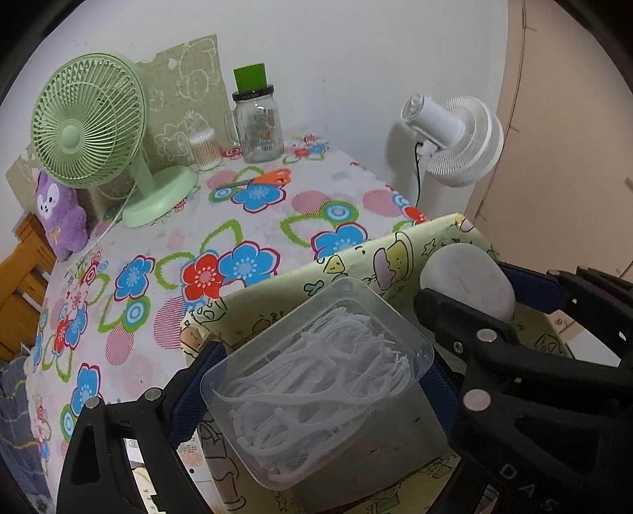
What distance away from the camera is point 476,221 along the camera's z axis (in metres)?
1.092

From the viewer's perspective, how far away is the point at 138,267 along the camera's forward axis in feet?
0.904

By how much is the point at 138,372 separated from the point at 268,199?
282mm

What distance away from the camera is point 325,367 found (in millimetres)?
93

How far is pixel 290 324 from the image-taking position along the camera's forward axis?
107mm

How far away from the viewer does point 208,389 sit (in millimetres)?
85

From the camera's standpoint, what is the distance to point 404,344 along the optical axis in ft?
0.325

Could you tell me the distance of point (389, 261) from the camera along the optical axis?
15.0cm

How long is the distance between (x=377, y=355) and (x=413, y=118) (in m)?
0.590

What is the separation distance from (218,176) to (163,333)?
11.92 inches

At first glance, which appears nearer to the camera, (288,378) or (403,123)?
(288,378)

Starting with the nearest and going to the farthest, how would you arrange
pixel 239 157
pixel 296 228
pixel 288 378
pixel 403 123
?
1. pixel 288 378
2. pixel 296 228
3. pixel 239 157
4. pixel 403 123

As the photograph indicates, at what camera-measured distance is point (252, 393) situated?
87 millimetres

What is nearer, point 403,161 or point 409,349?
point 409,349

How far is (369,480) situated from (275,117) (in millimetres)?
497

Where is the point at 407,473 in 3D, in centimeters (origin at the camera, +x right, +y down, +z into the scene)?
(6.6, 14.7, 12.8)

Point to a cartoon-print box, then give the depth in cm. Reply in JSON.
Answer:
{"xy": [356, 253], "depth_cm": 13.6}

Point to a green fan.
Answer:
(87, 123)

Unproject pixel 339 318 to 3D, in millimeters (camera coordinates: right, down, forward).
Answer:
(9, 19, 107)
